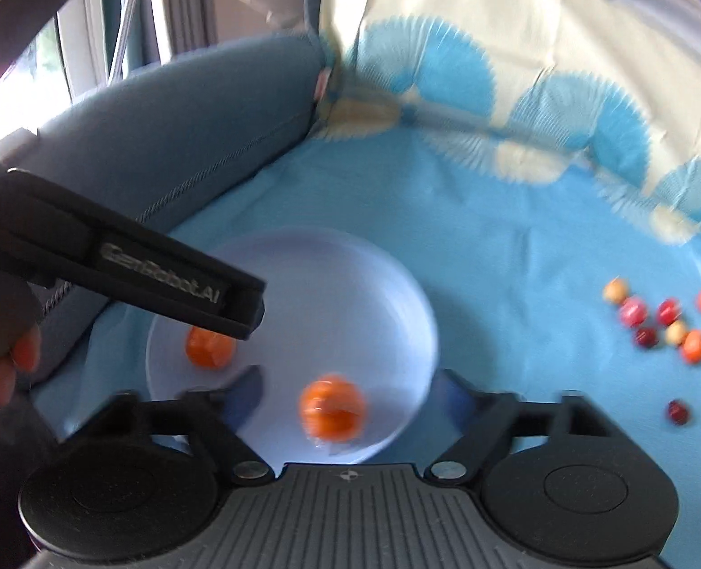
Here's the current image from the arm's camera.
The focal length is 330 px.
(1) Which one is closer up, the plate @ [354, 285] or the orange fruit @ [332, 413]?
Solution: the orange fruit
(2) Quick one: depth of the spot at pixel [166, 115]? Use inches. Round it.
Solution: approximately 11 inches
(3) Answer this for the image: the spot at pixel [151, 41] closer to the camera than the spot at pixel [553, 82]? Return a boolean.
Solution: false
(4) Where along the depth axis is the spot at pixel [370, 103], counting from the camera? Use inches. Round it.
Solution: approximately 21 inches
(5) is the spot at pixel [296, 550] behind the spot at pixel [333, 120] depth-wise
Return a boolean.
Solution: false
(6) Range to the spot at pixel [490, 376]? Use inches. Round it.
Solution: approximately 9 inches
